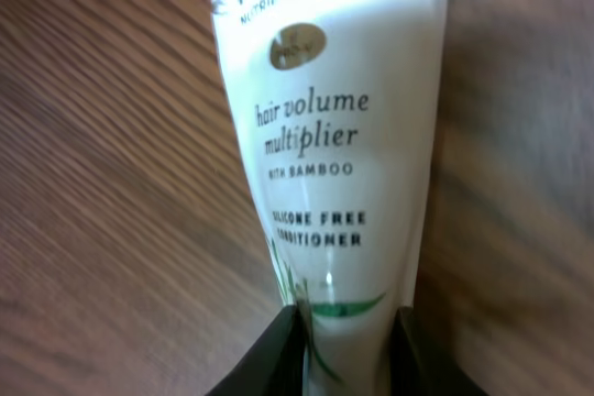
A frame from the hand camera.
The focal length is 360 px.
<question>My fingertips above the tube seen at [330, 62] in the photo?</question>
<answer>No</answer>
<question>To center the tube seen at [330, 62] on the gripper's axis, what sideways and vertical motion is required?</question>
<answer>0.004m to the left and 0.065m up</answer>
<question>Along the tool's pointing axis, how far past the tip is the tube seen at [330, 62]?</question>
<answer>Approx. 0.020m</answer>
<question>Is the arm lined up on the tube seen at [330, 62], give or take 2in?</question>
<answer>No</answer>
